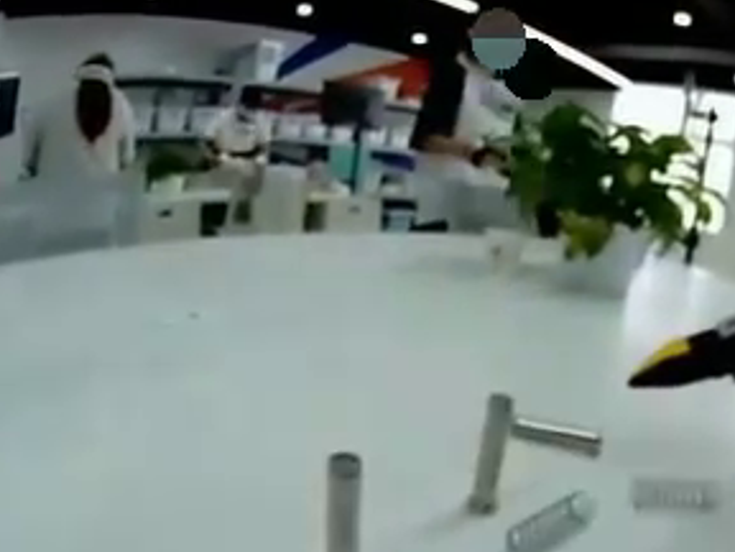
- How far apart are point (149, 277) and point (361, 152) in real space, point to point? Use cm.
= 352.8
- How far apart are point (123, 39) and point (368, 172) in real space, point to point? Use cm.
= 249.5
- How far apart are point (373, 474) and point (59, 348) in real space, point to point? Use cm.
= 33.3
